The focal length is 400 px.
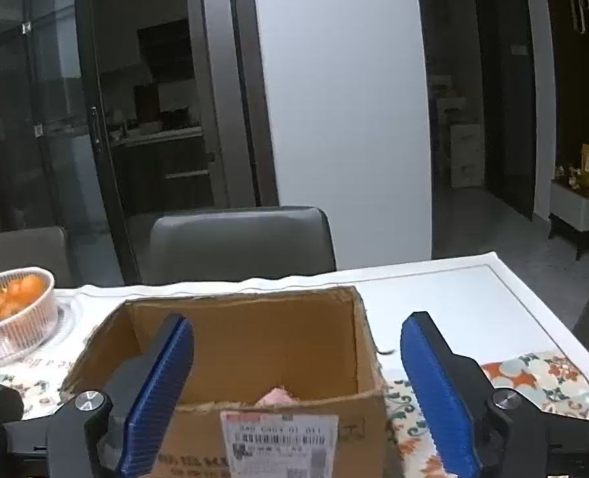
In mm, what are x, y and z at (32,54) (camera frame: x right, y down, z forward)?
(-1204, -823, 1419)

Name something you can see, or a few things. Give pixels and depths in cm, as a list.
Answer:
- open cardboard box (264,417): 23.3 cm

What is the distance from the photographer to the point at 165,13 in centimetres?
304.5

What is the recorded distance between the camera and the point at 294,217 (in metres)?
0.740

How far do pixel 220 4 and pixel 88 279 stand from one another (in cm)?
141.5

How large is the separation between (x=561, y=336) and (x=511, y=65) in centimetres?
287.3

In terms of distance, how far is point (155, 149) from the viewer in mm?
3367

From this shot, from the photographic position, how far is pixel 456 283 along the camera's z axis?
619 mm

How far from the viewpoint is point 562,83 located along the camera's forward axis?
6.329ft

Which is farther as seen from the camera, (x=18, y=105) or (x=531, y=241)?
(x=531, y=241)

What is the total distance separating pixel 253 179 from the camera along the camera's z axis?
1.578 m

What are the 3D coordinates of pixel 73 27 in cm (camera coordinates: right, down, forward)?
(-96.2, -89.8, 137.9)

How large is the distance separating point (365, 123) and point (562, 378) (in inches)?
46.22

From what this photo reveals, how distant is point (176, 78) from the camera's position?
133.32 inches

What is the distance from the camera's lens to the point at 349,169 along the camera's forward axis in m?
1.459

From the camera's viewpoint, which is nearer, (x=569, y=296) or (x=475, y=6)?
(x=569, y=296)

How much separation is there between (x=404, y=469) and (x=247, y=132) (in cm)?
136.8
